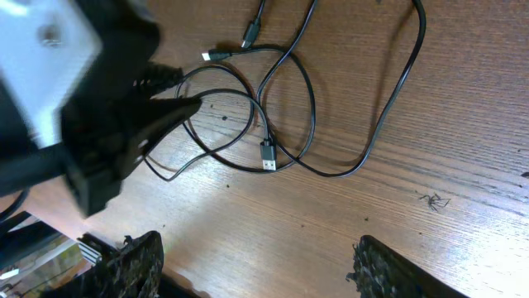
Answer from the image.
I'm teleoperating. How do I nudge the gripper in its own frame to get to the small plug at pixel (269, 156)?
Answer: 6 mm to the right, 45 mm down, 164 mm forward
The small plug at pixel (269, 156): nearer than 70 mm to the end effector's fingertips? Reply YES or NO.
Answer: NO
